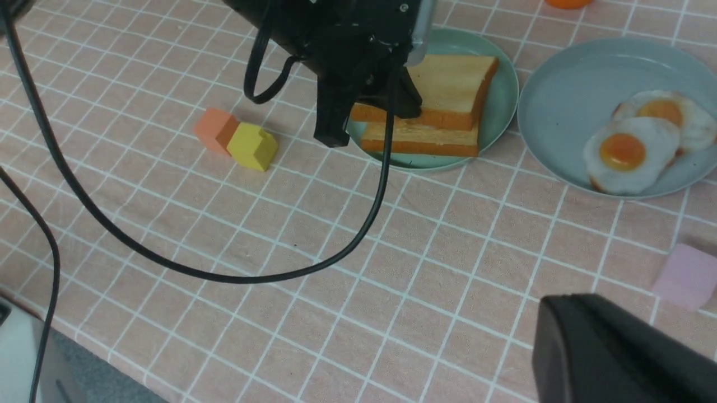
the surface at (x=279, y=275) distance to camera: 48.7 centimeters.
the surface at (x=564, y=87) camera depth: 52.4 centimeters.
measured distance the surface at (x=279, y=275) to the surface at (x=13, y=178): 39.5 centimeters.
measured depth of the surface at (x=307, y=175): 54.3 centimeters.
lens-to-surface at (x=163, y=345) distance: 48.5 centimeters.
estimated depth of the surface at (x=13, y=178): 63.1 centimeters.
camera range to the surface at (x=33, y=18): 78.6 centimeters.
